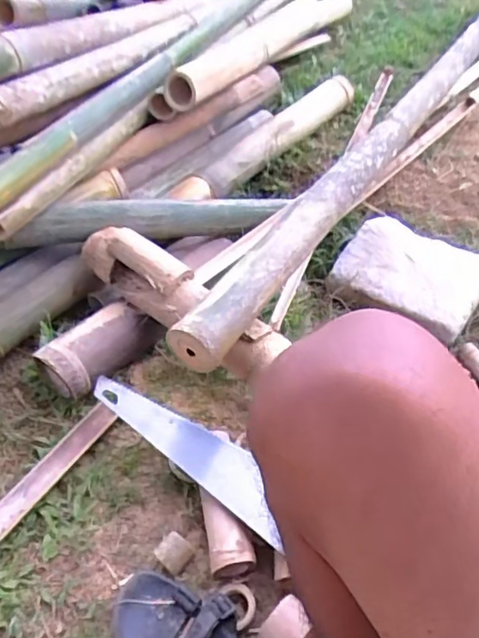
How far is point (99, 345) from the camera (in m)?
0.892
